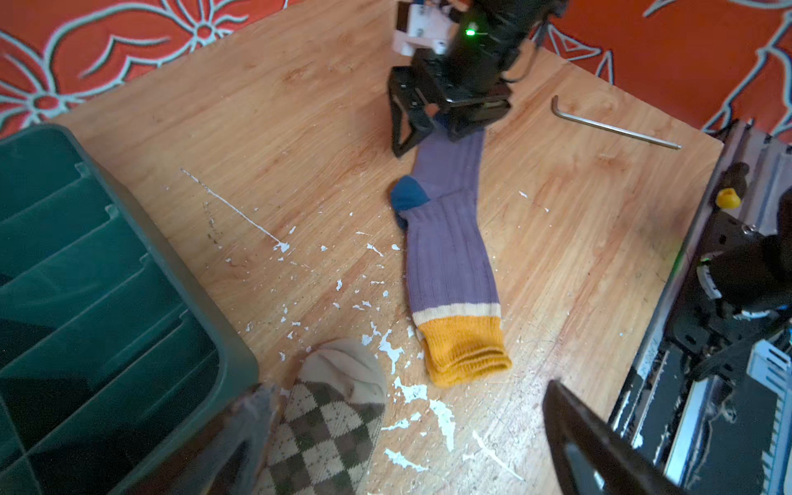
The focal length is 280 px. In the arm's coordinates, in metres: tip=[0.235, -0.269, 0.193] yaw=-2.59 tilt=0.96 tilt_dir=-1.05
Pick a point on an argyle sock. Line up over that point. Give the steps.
Argyle sock: at (326, 435)
Where the gripper would land: (391, 399)
Gap right in the image ≈ -0.055 m
Gap up in the image ≈ -0.024 m
Image right, in the arm's axes = (cos(yaw), sin(yaw)) = (cos(-2.59), sin(-2.59)) = (-0.852, -0.524)
Image up, in the arm's axes = (-sin(yaw), cos(yaw)) = (0.524, -0.852)
Move = gap right × image right + gap up × image up = -0.055 × (-0.852, -0.524) + (-0.024) × (0.524, -0.852) = (0.034, 0.049) m
Goal = tip + move = (0.235, -0.269) + (0.034, 0.049) = (0.269, -0.220) m
Distance to move = √(0.034² + 0.049²) = 0.060 m
Lined up before the move (within 0.02 m)? 0.060 ≥ 0.02, so no
